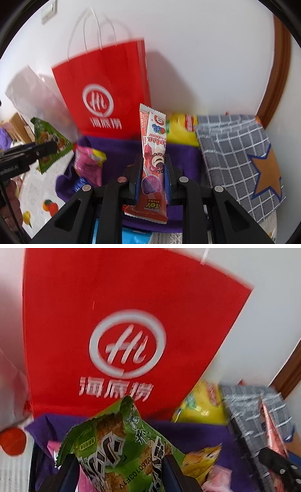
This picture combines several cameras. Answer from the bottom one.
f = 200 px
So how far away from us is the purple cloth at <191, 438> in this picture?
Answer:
Estimated at 32.5 cm.
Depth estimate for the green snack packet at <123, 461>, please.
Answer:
Depth: 9.0 cm.
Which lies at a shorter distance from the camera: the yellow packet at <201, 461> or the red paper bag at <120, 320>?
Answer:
The red paper bag is in front.
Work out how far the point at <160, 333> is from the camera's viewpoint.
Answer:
The depth is 21.2 cm.
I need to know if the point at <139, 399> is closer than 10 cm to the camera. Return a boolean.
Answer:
False
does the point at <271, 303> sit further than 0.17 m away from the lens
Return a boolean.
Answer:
True
